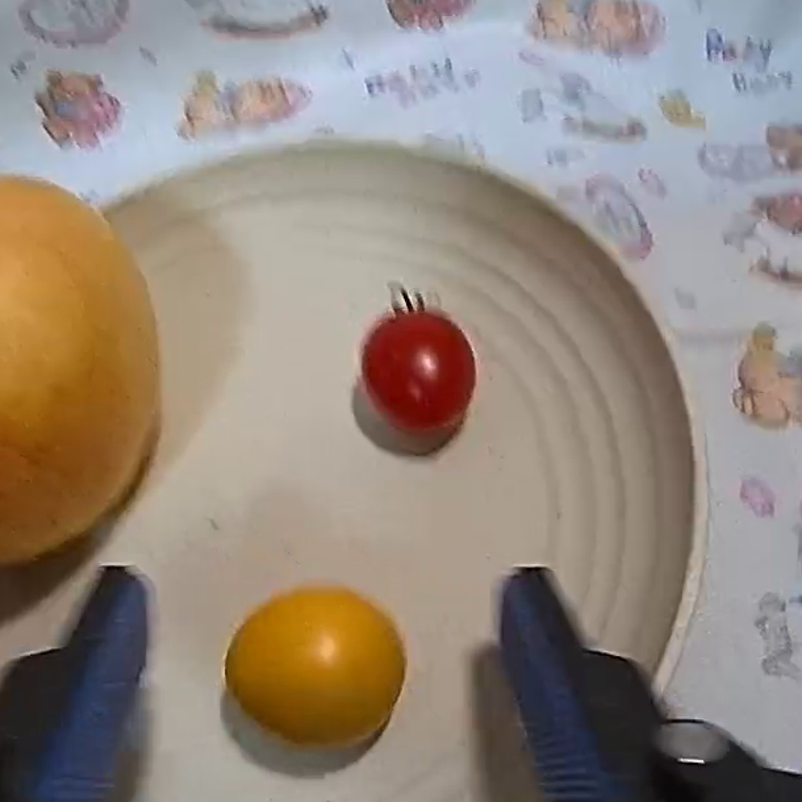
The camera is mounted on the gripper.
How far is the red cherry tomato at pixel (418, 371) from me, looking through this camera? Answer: 16.0cm
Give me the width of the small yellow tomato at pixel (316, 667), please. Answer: 3.0cm
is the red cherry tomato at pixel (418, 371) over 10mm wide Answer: Yes
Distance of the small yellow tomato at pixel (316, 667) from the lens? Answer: 11.9cm
